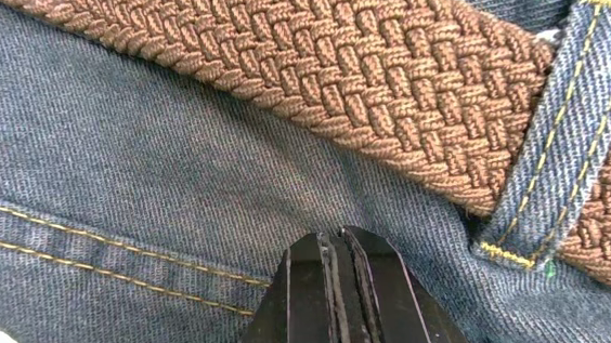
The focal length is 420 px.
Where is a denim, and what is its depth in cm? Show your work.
Pixel: (607, 34)
Edges: (535, 114), (610, 143)
Size in pixels = √((610 − 535)² + (143 − 114)²) = 80 px
True size ≈ 1.4 cm
Depth = focal length × true size ÷ size in pixels = 420 × 1.4 ÷ 80 = 7.3 cm
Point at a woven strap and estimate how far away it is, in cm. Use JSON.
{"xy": [419, 82], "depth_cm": 7.9}
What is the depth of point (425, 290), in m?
0.070
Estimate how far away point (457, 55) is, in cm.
7.8
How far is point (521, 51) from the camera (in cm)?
7.6
